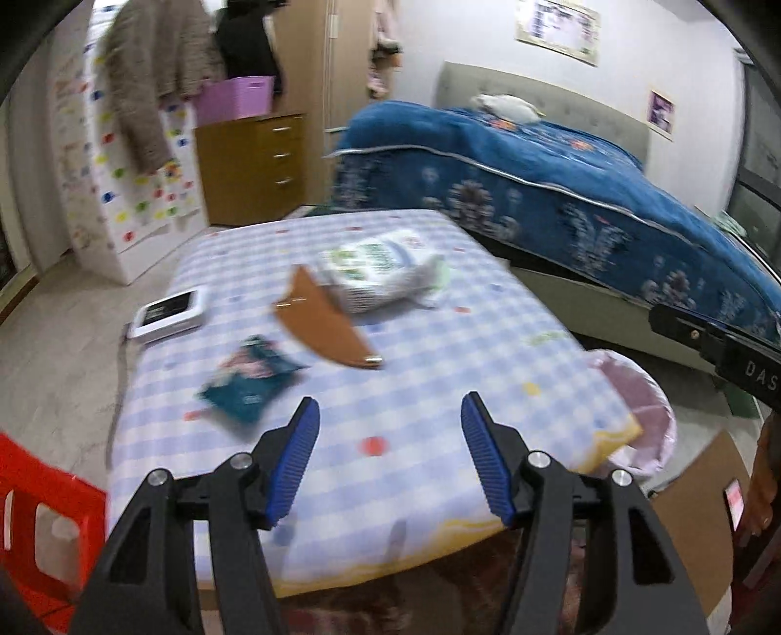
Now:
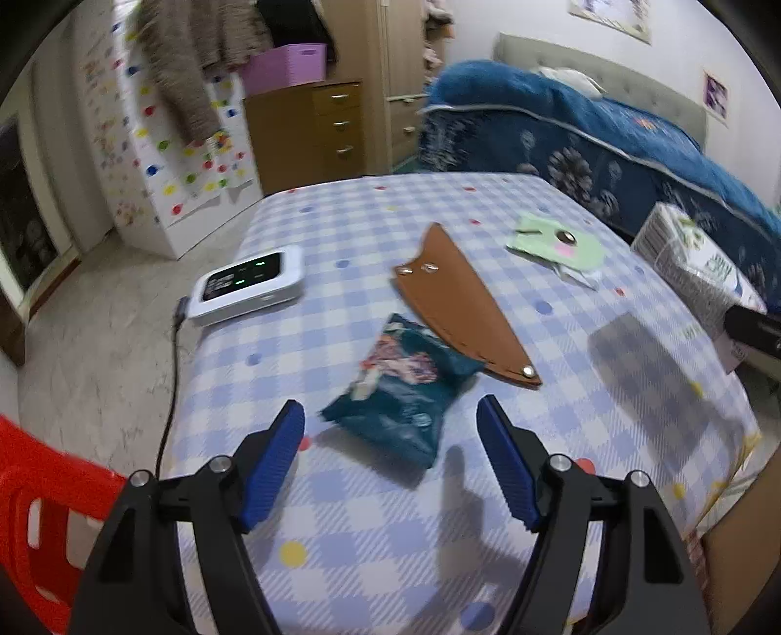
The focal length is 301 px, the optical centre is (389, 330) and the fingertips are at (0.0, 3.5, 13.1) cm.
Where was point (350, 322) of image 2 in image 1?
[234, 340]
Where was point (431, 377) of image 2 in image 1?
[268, 374]
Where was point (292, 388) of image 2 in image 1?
[191, 383]
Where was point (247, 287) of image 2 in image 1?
[168, 317]
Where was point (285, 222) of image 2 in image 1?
[203, 264]
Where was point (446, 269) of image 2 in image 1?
[312, 299]
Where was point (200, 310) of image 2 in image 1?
[139, 332]
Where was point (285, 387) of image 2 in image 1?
[188, 383]
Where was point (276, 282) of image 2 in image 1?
[187, 314]
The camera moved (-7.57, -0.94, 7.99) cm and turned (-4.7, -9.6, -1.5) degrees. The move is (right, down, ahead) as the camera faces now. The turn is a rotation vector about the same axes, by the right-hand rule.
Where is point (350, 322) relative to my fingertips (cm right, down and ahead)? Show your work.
In image 1: (234, 340)
Lens distortion: too large to triangulate
Depth: about 19.0 cm
Right of the camera = (x - centre x) * depth / focal length = (350 - 389) * 19.0 / 301 = -2.5 cm
Down from the camera = (y - centre y) * depth / focal length = (322 - 330) * 19.0 / 301 = -0.5 cm
Offset = (right, down, depth) - fingertips = (-2.5, -0.5, 19.0) - (0.0, 3.5, 13.1) = (-2.5, -4.0, 5.9) cm
Is that point where the fingertips would close? no
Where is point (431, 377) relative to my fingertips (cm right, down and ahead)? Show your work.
In image 1: (268, 374)
Lens distortion: too large to triangulate
Depth: about 14.1 cm
Right of the camera = (x - centre x) * depth / focal length = (431 - 389) * 14.1 / 301 = 2.0 cm
Down from the camera = (y - centre y) * depth / focal length = (377 - 330) * 14.1 / 301 = 2.2 cm
Offset = (right, down, depth) - fingertips = (2.0, 2.2, 14.1) - (0.0, 3.5, 13.1) = (2.0, -1.3, 1.0) cm
Is that point where the fingertips would close? maybe
